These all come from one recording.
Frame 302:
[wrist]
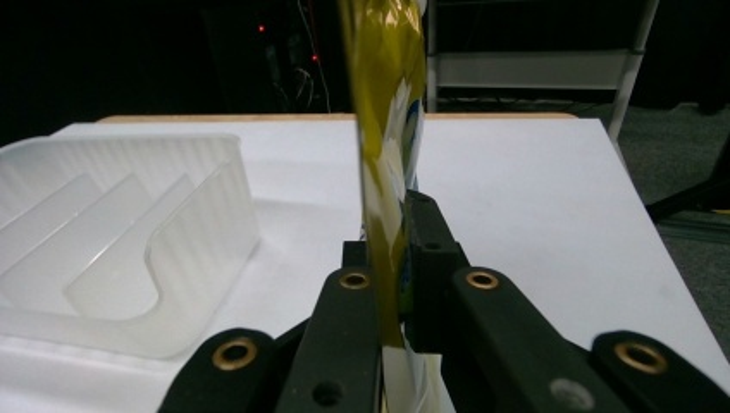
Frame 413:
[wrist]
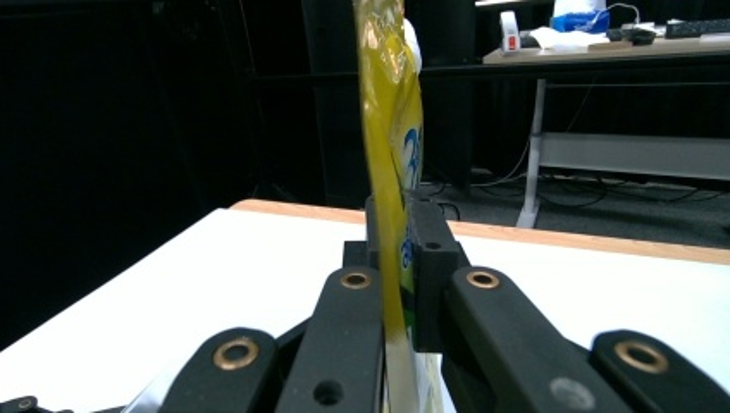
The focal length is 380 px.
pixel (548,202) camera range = 179.3 cm
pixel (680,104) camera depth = 147.3 cm
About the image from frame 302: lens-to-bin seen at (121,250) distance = 24.3 cm
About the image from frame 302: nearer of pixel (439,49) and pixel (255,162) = Pixel (255,162)
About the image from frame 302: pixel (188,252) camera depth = 22.1 cm
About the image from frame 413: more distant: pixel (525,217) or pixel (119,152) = Pixel (525,217)
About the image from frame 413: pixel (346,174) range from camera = 161.3 cm
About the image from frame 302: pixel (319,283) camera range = 27.3 cm
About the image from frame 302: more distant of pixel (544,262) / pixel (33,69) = Pixel (33,69)
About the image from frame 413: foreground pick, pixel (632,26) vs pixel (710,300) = Pixel (710,300)
